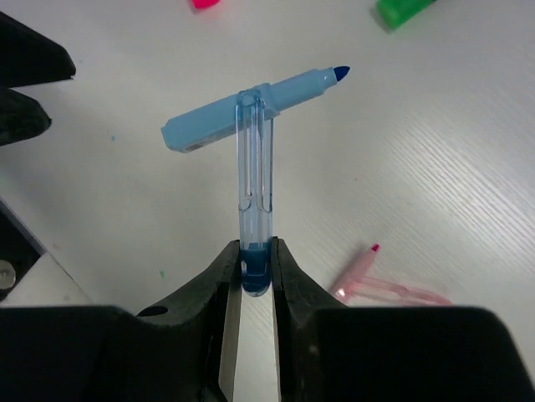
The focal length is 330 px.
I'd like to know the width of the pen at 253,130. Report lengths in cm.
1.4 cm
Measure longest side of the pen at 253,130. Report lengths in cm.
8.4 cm
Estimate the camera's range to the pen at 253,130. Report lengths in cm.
13.7 cm
